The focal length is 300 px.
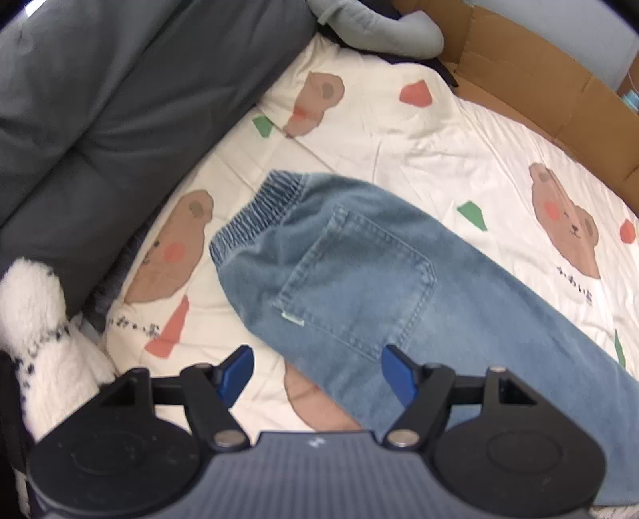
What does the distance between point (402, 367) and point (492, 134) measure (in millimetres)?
538

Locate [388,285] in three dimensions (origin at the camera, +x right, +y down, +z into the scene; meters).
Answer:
(0.086, 0.010, 0.339)

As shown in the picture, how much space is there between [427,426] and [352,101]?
502 mm

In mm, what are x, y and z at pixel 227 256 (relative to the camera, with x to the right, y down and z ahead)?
(-103, -25, 334)

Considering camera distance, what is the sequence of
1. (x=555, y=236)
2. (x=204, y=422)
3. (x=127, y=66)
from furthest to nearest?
(x=555, y=236) → (x=127, y=66) → (x=204, y=422)

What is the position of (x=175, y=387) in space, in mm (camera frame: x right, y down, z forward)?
(-48, 38, 88)

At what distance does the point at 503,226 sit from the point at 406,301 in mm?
213

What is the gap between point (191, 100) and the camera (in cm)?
36.1

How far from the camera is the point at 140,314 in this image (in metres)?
0.373

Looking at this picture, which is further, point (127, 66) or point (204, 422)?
point (127, 66)

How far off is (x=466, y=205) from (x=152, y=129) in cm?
48.2

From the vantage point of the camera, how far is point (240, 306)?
0.336 metres

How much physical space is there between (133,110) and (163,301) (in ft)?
0.931

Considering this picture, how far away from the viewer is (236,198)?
417 millimetres

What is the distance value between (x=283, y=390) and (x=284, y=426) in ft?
0.150

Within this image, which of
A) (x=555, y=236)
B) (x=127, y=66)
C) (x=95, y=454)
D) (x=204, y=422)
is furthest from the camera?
(x=555, y=236)

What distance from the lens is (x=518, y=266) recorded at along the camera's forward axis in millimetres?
357

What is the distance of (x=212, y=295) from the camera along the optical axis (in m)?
0.374

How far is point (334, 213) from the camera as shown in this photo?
0.339 meters

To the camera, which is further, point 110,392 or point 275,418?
point 275,418

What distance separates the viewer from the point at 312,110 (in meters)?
0.445

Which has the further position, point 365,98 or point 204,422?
point 365,98

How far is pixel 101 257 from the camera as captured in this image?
339 mm
